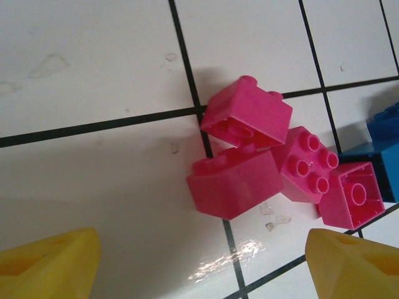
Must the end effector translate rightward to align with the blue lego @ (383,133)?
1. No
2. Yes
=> 2
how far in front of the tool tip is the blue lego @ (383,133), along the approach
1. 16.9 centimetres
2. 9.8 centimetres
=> 2
